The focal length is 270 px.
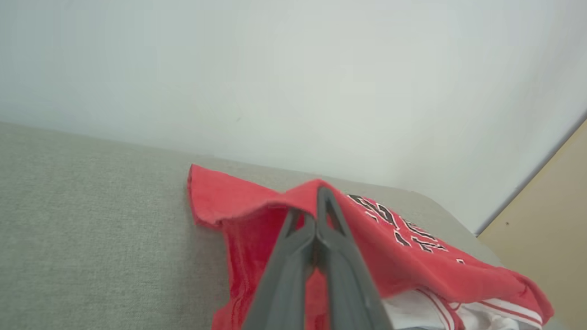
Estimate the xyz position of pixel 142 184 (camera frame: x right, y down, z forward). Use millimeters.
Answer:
(-156, 20, 279)

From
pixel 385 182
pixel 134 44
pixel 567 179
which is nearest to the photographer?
pixel 134 44

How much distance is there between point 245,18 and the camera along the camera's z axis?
1.543 ft

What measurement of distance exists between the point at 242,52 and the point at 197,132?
17.5 cm

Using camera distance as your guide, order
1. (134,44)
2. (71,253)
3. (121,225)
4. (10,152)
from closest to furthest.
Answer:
1. (71,253)
2. (121,225)
3. (10,152)
4. (134,44)

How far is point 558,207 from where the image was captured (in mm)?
1015

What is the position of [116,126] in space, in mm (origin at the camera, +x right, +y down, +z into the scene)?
(-311, -68, 482)

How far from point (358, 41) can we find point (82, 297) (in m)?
0.587

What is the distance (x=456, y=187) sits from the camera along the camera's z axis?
37.78 inches

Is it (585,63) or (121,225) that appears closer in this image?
(121,225)

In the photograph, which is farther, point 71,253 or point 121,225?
point 121,225

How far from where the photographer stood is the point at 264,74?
52.8 cm

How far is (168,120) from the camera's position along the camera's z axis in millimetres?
510

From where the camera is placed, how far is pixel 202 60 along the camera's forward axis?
47.9 cm

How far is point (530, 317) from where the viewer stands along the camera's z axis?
11.08 inches

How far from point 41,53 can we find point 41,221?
13.29 inches

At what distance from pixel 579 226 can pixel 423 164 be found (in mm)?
724

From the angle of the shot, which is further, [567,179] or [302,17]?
[567,179]

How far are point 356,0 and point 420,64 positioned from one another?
23.1 cm

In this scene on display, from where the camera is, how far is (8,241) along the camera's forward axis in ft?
0.570

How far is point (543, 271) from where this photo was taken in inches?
38.87

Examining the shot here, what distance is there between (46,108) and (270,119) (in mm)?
376

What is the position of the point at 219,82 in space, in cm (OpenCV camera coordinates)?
(-13.5, -15.1, 50.7)
